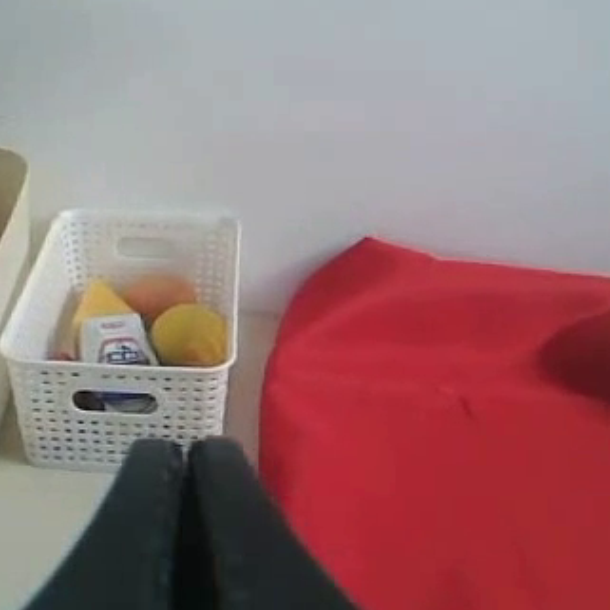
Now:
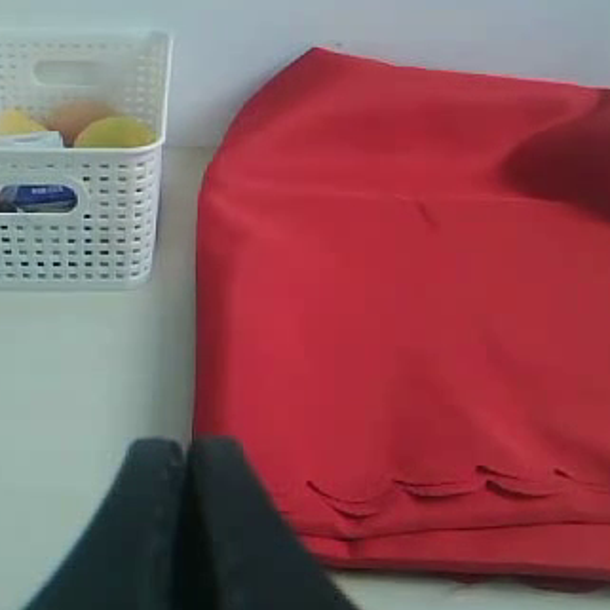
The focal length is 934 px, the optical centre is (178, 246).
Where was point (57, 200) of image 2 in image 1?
[142, 404]
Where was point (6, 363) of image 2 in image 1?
hidden
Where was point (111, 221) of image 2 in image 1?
[186, 422]
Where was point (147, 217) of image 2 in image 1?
[217, 418]
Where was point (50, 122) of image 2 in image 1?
[129, 293]
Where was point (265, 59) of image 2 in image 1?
[323, 243]
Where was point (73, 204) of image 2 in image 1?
[154, 407]
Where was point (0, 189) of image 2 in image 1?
[94, 393]
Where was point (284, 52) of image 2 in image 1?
[340, 238]
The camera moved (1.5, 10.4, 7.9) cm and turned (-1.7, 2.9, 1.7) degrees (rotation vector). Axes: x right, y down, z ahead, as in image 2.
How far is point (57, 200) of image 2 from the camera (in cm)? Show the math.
Same point in image 1: (142, 404)
Lens distortion: small
With the camera's turn undone = (142, 404) rotated by (1.7, -2.9, -1.7) degrees = (99, 378)
Disparity in y = 378 - 200 = 178 px
Pixels from centre = 378 - 246 = 132 px
Depth = (focal length * move down - pixels from centre * move ahead) / disparity = (934 * 10.4 - 132 * 7.9) / 178 = (9713.6 - 1042.8) / 178 = 8670.8 / 178 = 48.7 cm
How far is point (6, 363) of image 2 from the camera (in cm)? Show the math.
Same point in image 1: hidden, so can't triangulate
Depth: about 46.3 cm
